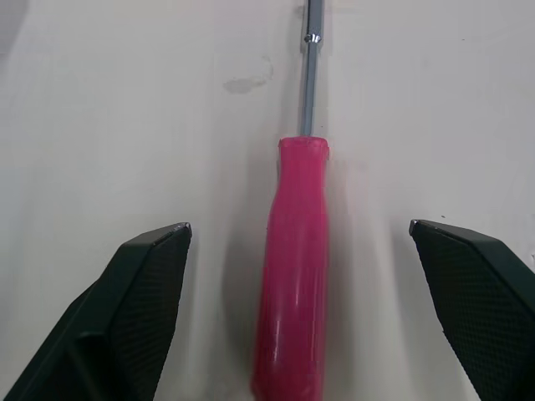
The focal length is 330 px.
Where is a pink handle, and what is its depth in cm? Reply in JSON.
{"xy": [290, 336], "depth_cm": 8.8}
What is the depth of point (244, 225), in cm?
11.7
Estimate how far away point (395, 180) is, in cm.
12.0
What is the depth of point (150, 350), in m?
0.069
